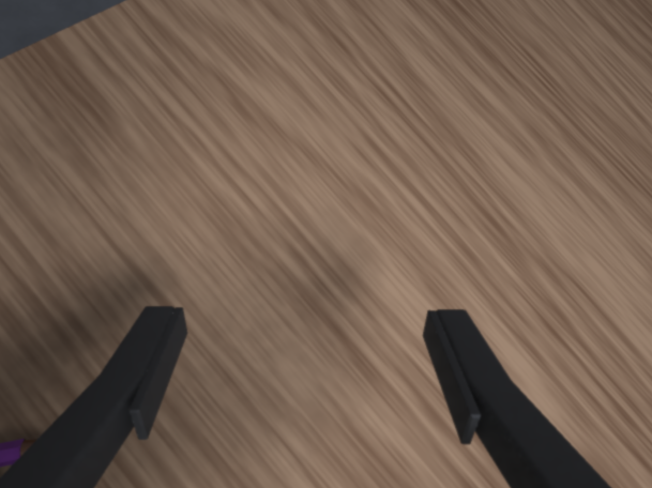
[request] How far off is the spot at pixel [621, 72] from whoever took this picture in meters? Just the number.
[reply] 0.268
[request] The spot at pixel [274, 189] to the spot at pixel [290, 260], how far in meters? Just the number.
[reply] 0.034
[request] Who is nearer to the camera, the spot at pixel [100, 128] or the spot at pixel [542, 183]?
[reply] spot at pixel [100, 128]
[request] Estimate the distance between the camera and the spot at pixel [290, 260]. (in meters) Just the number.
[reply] 0.176
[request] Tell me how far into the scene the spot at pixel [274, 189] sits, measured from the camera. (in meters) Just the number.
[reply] 0.182
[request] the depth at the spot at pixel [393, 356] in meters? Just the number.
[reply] 0.179
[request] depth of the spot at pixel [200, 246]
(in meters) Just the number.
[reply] 0.166
